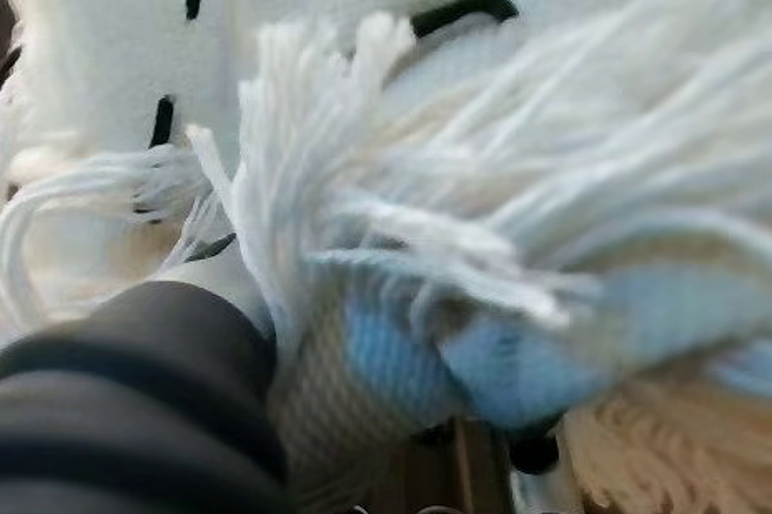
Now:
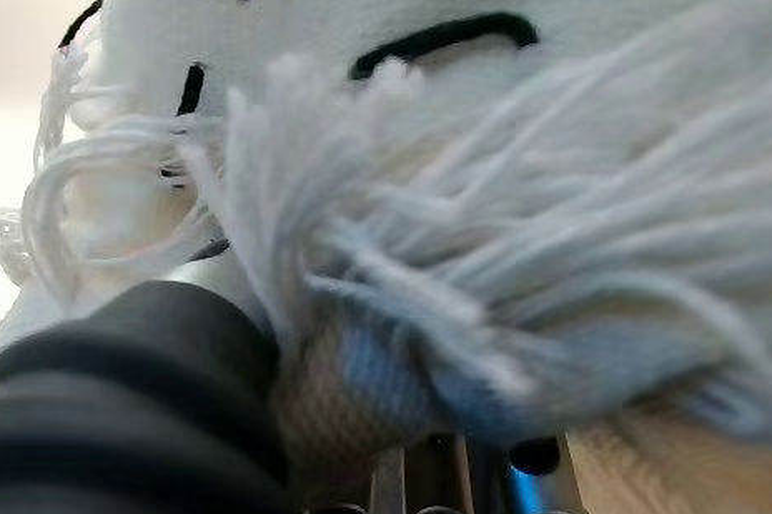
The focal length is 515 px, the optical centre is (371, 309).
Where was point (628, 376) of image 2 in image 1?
moved
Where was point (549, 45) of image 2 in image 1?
moved
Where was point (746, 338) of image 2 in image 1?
moved
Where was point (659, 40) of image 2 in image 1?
moved
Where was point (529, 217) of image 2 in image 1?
moved
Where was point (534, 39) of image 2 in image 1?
moved
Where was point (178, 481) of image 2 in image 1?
on the gripper
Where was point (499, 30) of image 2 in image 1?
moved
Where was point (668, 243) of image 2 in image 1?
moved
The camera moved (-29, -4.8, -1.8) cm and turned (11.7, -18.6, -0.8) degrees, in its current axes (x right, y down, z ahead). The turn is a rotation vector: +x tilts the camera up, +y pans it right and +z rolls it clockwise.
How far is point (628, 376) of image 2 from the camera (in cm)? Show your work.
Same point in image 1: it moved, so can't triangulate
Depth ≈ 6.7 cm
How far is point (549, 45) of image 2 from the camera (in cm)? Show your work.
Same point in image 1: it moved, so can't triangulate
Depth ≈ 7.6 cm
